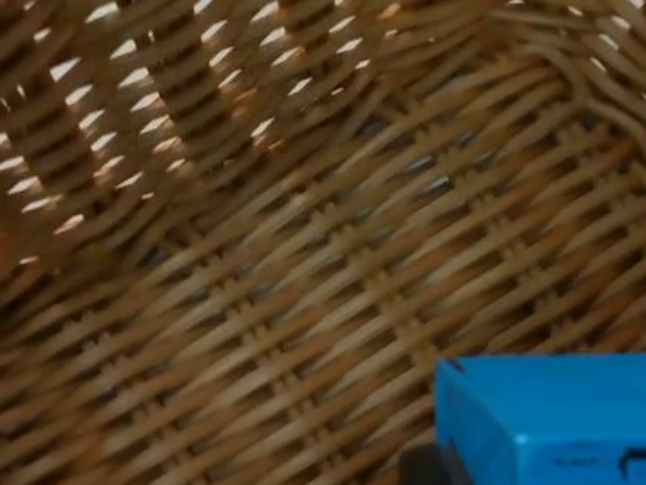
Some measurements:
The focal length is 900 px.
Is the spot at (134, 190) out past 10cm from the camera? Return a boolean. true
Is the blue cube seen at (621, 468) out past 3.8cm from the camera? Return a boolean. true
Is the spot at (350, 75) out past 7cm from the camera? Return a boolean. true
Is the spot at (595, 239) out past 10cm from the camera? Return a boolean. true
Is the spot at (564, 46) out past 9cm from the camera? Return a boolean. true
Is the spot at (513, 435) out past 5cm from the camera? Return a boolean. true
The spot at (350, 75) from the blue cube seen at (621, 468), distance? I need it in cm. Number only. 10.8
